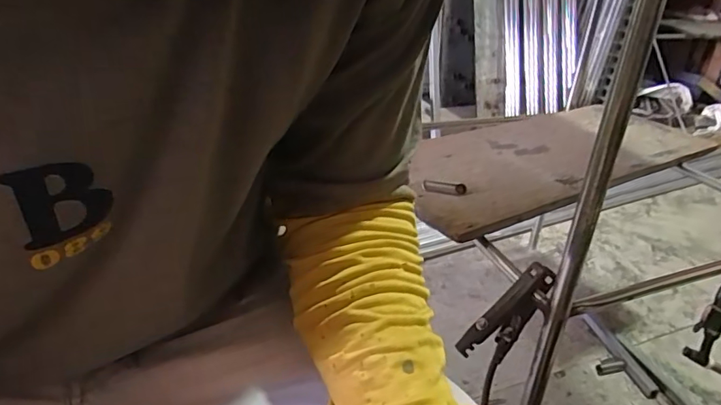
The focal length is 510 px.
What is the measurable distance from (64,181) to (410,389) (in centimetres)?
19.5

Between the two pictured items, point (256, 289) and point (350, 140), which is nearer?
point (350, 140)

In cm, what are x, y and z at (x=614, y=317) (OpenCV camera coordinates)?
(64.0, 28.8, 127.6)

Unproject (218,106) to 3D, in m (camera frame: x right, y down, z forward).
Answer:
(-0.067, -0.046, 0.240)

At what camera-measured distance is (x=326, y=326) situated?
315mm

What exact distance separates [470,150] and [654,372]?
660mm

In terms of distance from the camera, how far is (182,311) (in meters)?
0.308

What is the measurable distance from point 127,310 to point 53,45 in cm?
15.1

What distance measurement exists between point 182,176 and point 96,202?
4.0cm

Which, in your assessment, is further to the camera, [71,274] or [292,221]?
[292,221]

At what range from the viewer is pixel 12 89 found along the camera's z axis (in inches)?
7.27

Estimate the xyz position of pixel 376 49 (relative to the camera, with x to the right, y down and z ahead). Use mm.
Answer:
(9, -84, 279)

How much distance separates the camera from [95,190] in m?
0.225

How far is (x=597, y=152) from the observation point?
530mm

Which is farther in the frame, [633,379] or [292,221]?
[633,379]

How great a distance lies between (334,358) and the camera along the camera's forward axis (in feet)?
0.995

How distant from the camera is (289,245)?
14.90 inches

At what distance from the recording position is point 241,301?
1.277 feet

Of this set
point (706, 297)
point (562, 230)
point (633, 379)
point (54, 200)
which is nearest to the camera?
point (54, 200)

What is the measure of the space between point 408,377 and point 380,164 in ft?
0.473

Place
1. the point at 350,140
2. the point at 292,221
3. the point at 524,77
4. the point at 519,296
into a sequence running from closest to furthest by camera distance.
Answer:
the point at 350,140
the point at 292,221
the point at 519,296
the point at 524,77

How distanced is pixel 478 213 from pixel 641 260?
104.3 centimetres

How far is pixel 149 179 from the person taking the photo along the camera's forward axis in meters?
0.240
